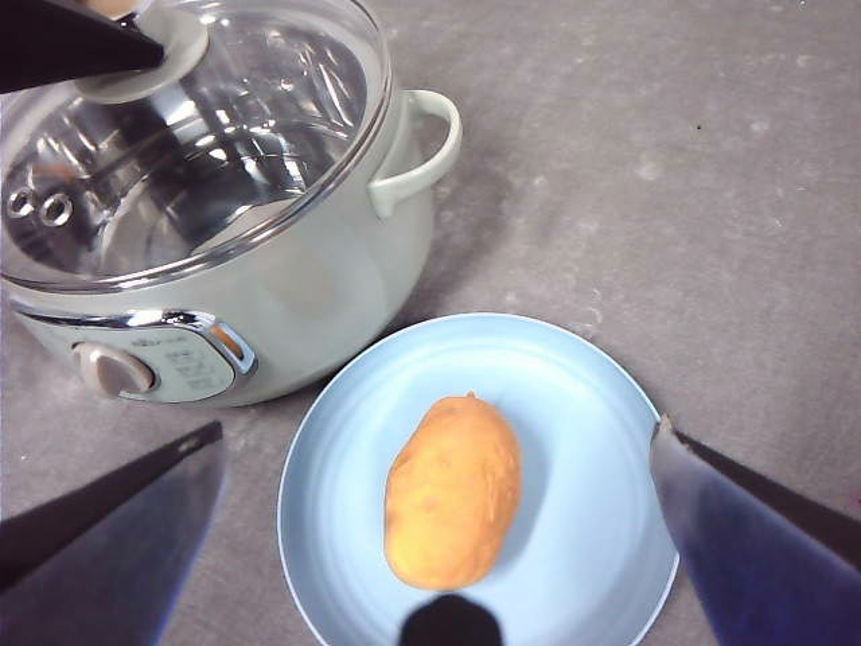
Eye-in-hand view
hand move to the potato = 5 mm to the right, 92 mm down and 106 mm forward
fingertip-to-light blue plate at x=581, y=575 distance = 77 mm
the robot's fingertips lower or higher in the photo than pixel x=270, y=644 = higher
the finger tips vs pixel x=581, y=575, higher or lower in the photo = higher
